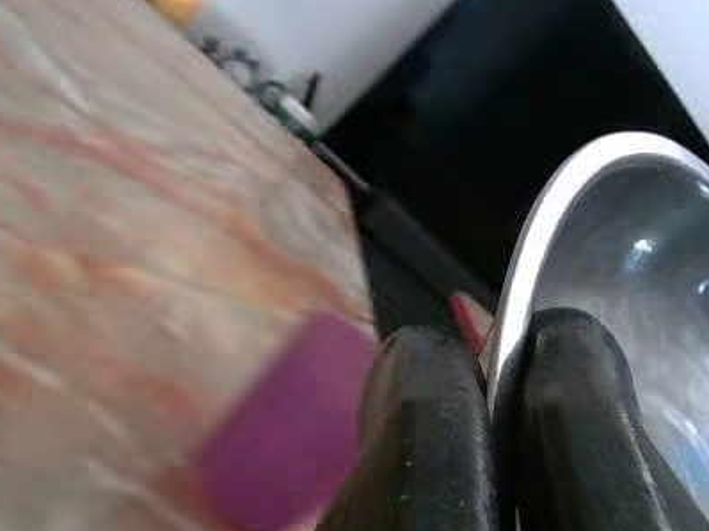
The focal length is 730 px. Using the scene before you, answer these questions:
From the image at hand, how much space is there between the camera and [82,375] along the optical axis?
308mm

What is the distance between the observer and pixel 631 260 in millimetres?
166

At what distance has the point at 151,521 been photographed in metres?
0.270

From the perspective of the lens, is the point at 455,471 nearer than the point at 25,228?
Yes

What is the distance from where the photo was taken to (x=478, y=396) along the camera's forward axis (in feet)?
0.253

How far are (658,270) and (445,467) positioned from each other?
13.1 cm

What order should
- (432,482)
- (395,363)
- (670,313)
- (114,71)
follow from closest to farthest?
(432,482)
(395,363)
(670,313)
(114,71)

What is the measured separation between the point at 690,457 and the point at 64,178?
0.364 m

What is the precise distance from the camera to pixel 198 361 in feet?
1.247

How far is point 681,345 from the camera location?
0.182 m

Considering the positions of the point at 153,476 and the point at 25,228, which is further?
the point at 25,228

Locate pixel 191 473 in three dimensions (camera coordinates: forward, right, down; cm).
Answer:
(30.5, -6.8, 8.8)

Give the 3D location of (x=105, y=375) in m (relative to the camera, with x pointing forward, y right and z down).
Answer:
(0.318, -0.105, 0.048)

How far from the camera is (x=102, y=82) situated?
0.583m

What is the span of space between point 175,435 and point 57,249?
4.53 inches

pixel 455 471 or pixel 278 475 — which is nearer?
pixel 455 471

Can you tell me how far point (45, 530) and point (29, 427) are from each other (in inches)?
1.71

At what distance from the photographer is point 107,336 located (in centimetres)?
34.1

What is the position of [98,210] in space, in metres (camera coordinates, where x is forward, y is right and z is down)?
(0.426, -0.142, -0.030)

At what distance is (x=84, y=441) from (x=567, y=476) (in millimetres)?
253

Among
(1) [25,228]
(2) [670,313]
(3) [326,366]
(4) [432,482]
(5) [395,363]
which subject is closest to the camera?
(4) [432,482]

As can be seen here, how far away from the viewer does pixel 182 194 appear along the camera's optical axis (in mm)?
536

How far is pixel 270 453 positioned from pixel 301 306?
0.260 metres
